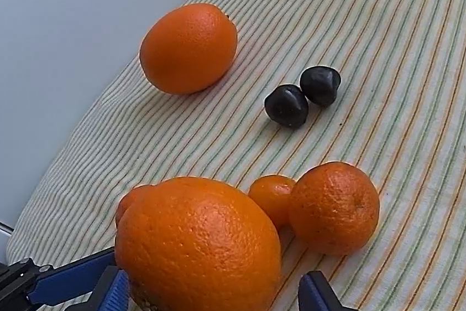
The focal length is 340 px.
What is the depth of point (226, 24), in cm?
21.4
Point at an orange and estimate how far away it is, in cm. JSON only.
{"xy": [199, 252], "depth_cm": 10.9}
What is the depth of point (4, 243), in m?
0.33
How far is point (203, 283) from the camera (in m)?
0.11
